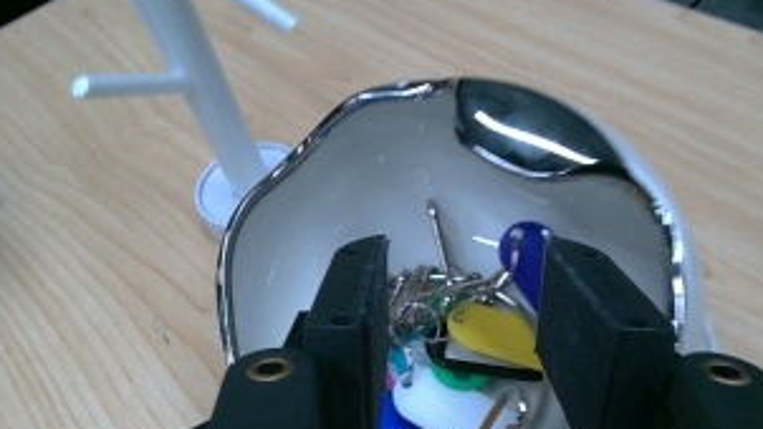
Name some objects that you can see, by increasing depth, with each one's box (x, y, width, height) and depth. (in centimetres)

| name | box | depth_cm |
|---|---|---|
| yellow key tag | [447, 303, 96, 70] | 19.2 |
| green key tag | [432, 361, 56, 30] | 19.2 |
| blue key tag | [498, 222, 55, 88] | 19.6 |

